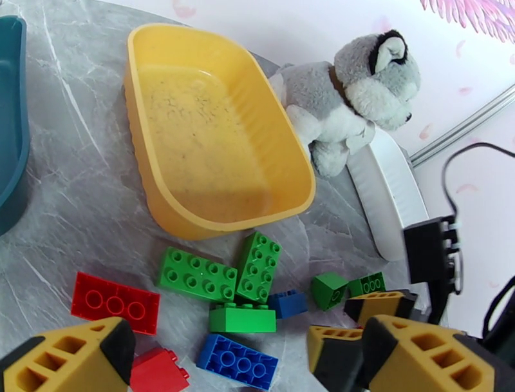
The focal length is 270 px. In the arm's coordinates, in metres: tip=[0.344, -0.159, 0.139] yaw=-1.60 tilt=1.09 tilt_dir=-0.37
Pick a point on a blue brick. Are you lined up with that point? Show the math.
Blue brick: pixel (224, 357)
Where the gripper would land, going straight down: (162, 332)
Offset right in the picture ≈ 0.049 m
Offset up in the picture ≈ -0.018 m
Picture right, in the arm's axes = (cos(yaw), sin(yaw)) = (cos(-1.60), sin(-1.60)) = (-0.029, -1.000)
Picture up, in the arm's axes = (-sin(yaw), cos(yaw)) = (1.000, -0.029)
Move = offset right × picture right + offset up × picture up = 0.049 × (-0.029, -1.000) + (-0.018) × (1.000, -0.029) = (-0.019, -0.048) m
Goal = tip + move = (0.344, -0.159) + (-0.019, -0.048) = (0.325, -0.207) m
Length of the move = √((-0.019)² + (-0.048)²) = 0.052 m
Lined up (within 0.02 m)? 0.052 ≥ 0.02, so no
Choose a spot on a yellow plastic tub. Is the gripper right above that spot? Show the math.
Yellow plastic tub: pixel (224, 165)
Where the gripper would land, going straight down: (162, 332)
Offset right in the picture ≈ 0.045 m
Offset up in the picture ≈ 0.173 m
Picture right, in the arm's axes = (cos(yaw), sin(yaw)) = (cos(-1.60), sin(-1.60)) = (-0.029, -1.000)
Picture up, in the arm's axes = (-sin(yaw), cos(yaw)) = (1.000, -0.029)
Move = offset right × picture right + offset up × picture up = 0.045 × (-0.029, -1.000) + 0.173 × (1.000, -0.029) = (0.172, -0.050) m
Goal = tip + move = (0.344, -0.159) + (0.172, -0.050) = (0.516, -0.209) m
Length of the move = √(0.172² + (-0.050)²) = 0.179 m
Lined up (within 0.02 m)? 0.179 ≥ 0.02, so no
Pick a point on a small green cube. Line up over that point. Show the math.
Small green cube: pixel (327, 286)
Where the gripper would land, going straight down: (162, 332)
Offset right in the picture ≈ 0.167 m
Offset up in the picture ≈ 0.053 m
Picture right, in the arm's axes = (cos(yaw), sin(yaw)) = (cos(-1.60), sin(-1.60)) = (-0.029, -1.000)
Picture up, in the arm's axes = (-sin(yaw), cos(yaw)) = (1.000, -0.029)
Move = offset right × picture right + offset up × picture up = 0.167 × (-0.029, -1.000) + 0.053 × (1.000, -0.029) = (0.048, -0.169) m
Goal = tip + move = (0.344, -0.159) + (0.048, -0.169) = (0.392, -0.328) m
Length of the move = √(0.048² + (-0.169)²) = 0.176 m
Lined up already (within 0.02 m)? 0.176 ≥ 0.02, so no
